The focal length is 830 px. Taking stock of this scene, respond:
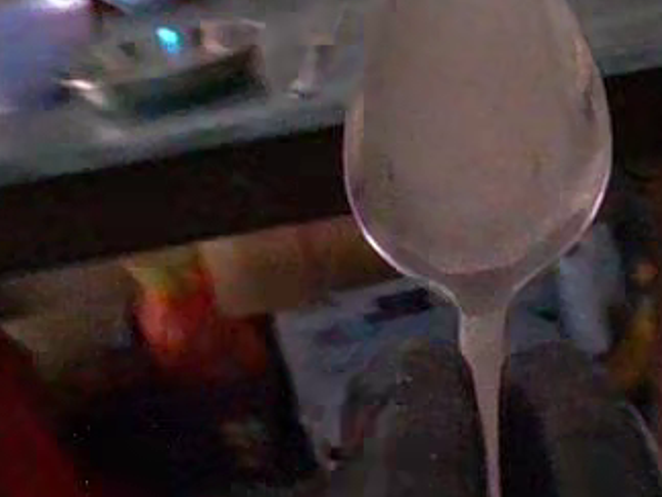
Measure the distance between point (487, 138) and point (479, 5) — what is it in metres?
0.02

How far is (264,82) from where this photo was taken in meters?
0.64

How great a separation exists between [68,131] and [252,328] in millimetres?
630

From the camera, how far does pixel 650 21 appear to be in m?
0.58

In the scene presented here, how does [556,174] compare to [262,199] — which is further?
[262,199]

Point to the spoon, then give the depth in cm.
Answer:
(479, 125), 11.9 cm

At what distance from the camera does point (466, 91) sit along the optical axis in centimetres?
12.0

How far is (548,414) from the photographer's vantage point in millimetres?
76

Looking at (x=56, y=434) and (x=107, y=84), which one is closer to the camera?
(x=107, y=84)

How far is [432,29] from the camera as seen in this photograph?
12.3 cm

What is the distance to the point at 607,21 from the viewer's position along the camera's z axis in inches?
23.76

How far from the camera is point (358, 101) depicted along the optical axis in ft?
0.41

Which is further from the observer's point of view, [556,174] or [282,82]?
[282,82]

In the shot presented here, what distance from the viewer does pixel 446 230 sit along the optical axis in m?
0.12

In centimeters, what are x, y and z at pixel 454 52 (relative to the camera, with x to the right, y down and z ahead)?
(1.8, -2.8, 12.1)

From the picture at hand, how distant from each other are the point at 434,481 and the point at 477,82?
0.07 metres

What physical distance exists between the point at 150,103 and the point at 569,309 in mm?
675

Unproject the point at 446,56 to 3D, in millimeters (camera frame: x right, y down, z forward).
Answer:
(17, -28, 122)
